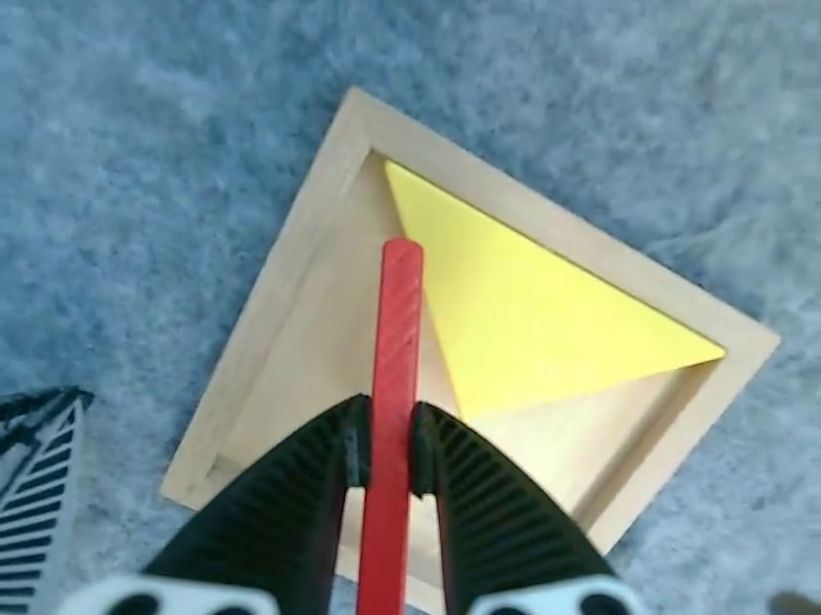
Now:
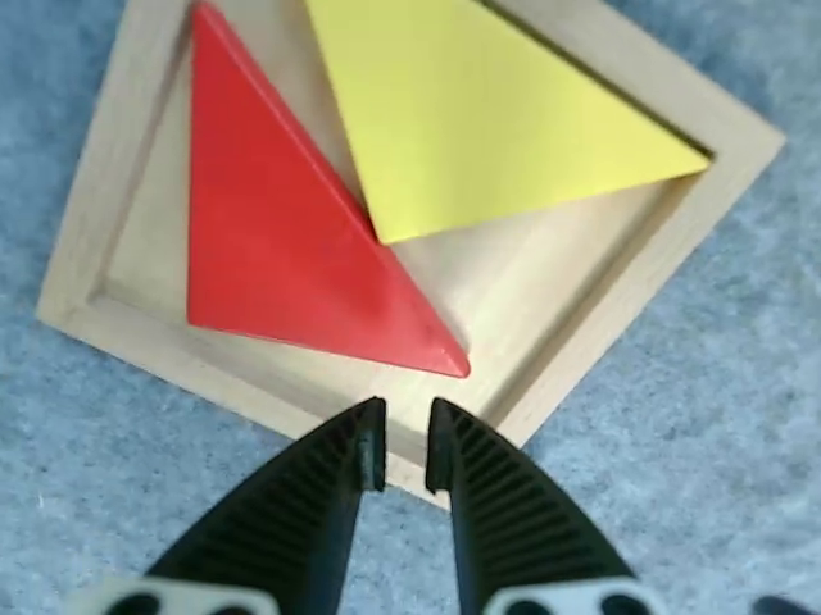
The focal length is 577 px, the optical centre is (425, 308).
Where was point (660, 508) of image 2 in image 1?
[760, 577]
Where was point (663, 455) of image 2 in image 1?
[756, 524]
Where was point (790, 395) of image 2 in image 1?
out of view
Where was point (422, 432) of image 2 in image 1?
hidden
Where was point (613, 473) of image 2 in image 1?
[711, 548]
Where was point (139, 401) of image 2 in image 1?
hidden
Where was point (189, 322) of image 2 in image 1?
hidden
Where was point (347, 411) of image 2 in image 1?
on the gripper
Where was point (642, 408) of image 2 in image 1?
[728, 482]
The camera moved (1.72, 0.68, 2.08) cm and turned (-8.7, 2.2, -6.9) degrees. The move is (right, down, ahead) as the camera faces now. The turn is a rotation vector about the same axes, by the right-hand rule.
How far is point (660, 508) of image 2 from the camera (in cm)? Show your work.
Match in image 1: (760, 577)
Lens distortion: small
Without the rotation = (760, 577) rotated by (8.7, -2.2, 6.9) degrees = (686, 506)
Shift in x = 686 - 660 = 26 px
Pixels from centre = 686 - 425 = 261 px
Depth = (focal length × move right - pixels from centre × move ahead) / shift = (577 × 1.72 - 261 × 2.08) / 26 = (992.44 - 542.88) / 26 = 449.56 / 26 = 17.3 cm
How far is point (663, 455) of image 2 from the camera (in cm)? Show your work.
Match in image 1: (756, 524)
Lens distortion: small
Without the rotation = (756, 524) rotated by (8.7, -2.2, 6.9) degrees = (691, 460)
Shift in x = 691 - 663 = 28 px
Pixels from centre = 691 - 425 = 266 px
Depth = (focal length × move right - pixels from centre × move ahead) / shift = (577 × 1.72 - 266 × 2.08) / 28 = (992.44 - 553.28) / 28 = 439.16 / 28 = 15.7 cm
